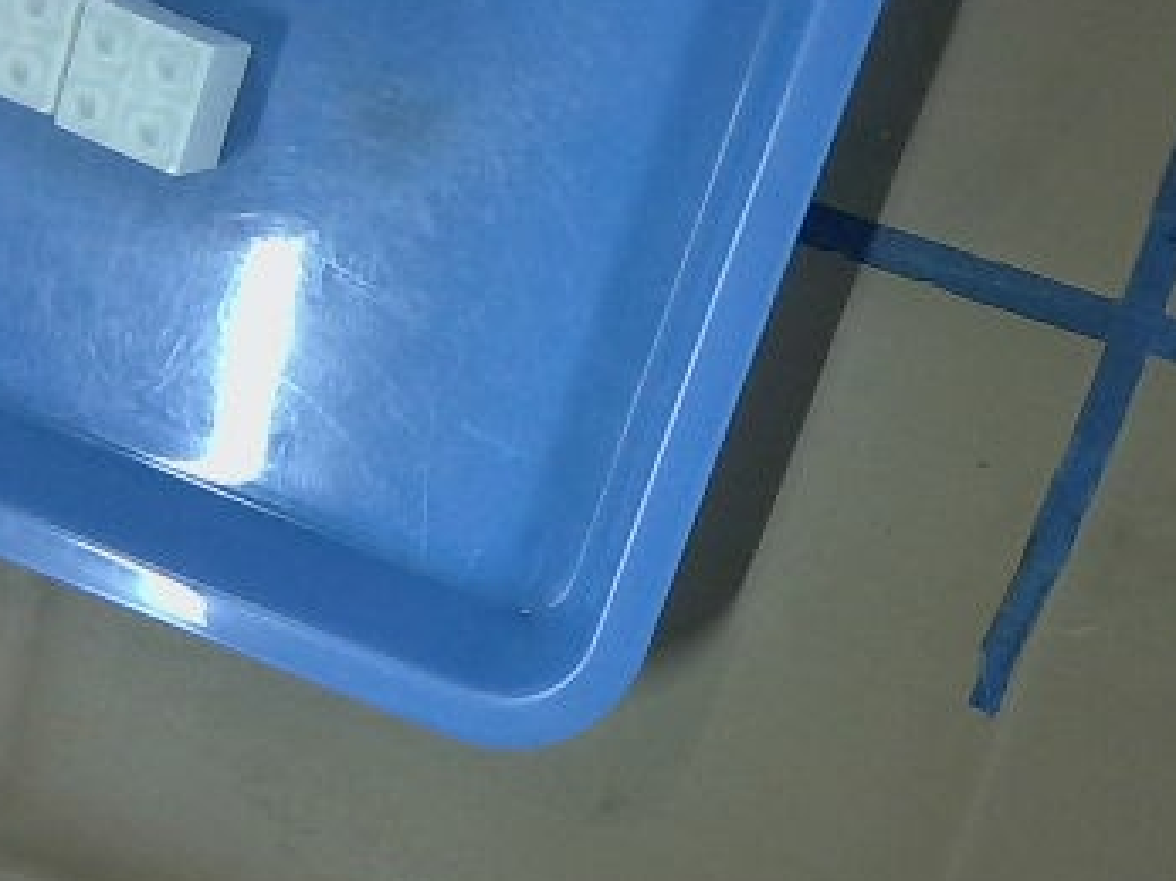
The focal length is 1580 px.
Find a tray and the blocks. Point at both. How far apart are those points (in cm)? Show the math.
Tray: at (584, 225), depth ≈ 37.4 cm
Blocks: at (93, 55), depth ≈ 36.1 cm
Difference in the image plane ≈ 11.7 cm
Depth difference = 37.4 − 36.1 = 1.3 cm
Distance = √(difference in the image plane² + depth difference²) = √(11.7² + 1.3²) = 11.8 cm
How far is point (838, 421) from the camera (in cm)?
37.6
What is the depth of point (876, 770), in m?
0.40
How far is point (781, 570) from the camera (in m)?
0.39
